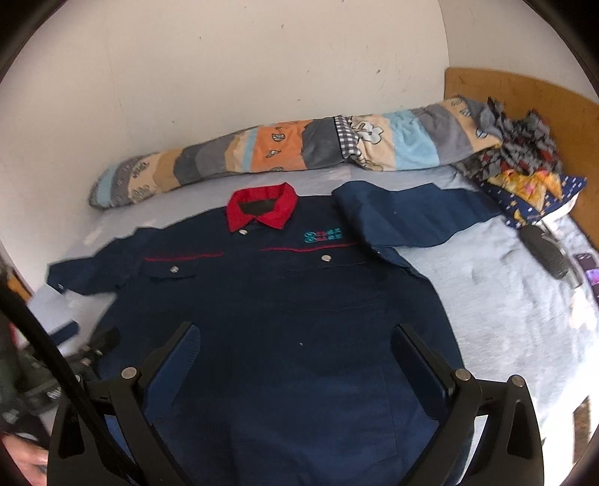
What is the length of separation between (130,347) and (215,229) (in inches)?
11.84

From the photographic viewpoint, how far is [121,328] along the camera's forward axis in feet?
0.983

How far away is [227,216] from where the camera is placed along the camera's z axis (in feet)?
1.654

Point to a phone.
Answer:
(588, 265)

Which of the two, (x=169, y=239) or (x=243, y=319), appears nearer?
(x=243, y=319)

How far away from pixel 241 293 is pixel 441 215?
0.391 meters

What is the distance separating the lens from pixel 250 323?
282 millimetres

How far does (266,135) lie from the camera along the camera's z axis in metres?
0.706

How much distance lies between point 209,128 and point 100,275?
3.419 feet

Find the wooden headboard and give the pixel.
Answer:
(524,93)

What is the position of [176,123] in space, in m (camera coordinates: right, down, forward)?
(-0.705, -0.800, 1.066)

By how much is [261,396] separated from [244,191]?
49.1 cm

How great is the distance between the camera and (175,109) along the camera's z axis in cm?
100.2

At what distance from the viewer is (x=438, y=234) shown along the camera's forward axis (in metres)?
0.352

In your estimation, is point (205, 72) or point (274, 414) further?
point (205, 72)

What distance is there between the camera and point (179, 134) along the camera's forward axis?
111.3cm

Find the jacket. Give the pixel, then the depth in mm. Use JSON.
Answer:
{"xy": [284, 306], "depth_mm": 297}

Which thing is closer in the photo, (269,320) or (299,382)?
(299,382)

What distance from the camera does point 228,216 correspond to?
50.3cm

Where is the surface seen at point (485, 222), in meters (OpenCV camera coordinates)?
(0.418, -0.078, 0.369)
